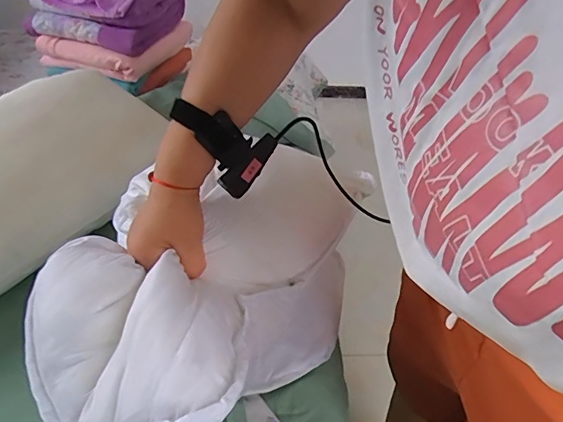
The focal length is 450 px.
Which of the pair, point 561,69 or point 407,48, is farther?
point 407,48

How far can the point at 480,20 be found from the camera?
206mm

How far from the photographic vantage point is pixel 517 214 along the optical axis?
190mm

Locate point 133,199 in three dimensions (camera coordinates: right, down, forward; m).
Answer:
(-0.171, -0.013, 0.516)

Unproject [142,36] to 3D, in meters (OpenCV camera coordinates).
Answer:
(-0.329, -0.411, 1.055)

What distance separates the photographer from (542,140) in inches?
7.14

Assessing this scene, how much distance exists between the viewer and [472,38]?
21.1cm

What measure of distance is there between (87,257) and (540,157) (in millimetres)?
379

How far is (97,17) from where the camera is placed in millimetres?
1031

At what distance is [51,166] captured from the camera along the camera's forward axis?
2.315ft

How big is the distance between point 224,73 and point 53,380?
0.298 metres

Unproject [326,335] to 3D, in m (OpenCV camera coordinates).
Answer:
(0.068, 0.190, 0.687)

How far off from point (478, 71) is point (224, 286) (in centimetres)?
30.8

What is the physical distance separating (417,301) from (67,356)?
0.380m

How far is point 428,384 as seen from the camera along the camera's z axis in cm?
60.7

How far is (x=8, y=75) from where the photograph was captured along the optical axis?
121.8 cm

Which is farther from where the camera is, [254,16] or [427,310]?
[427,310]

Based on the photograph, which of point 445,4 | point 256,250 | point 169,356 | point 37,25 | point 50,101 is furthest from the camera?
point 37,25

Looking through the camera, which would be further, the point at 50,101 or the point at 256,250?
the point at 50,101

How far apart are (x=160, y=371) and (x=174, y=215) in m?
0.150

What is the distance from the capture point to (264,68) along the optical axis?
400 millimetres

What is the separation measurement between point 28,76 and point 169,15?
0.440m

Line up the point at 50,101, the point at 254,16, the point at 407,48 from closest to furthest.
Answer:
the point at 407,48
the point at 254,16
the point at 50,101
